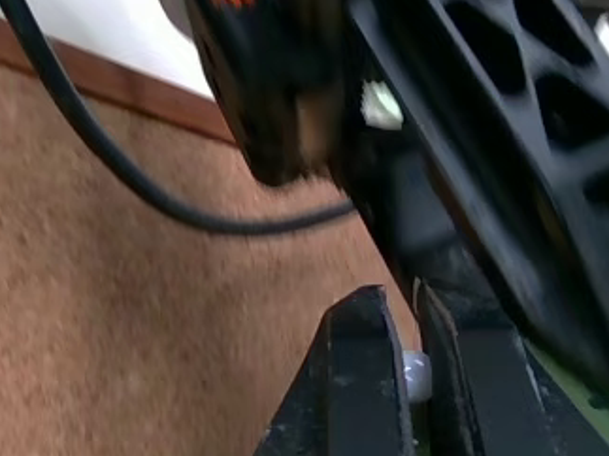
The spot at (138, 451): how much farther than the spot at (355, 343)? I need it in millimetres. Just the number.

96

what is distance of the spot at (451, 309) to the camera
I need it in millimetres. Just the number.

86

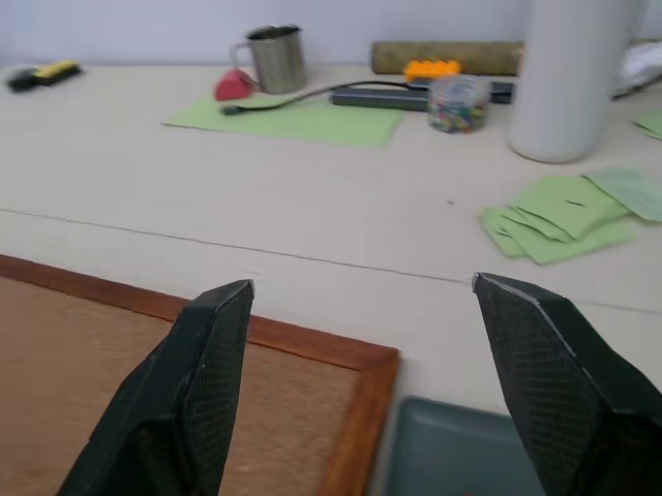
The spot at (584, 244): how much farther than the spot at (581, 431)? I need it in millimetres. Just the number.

223

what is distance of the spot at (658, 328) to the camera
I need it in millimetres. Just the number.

232

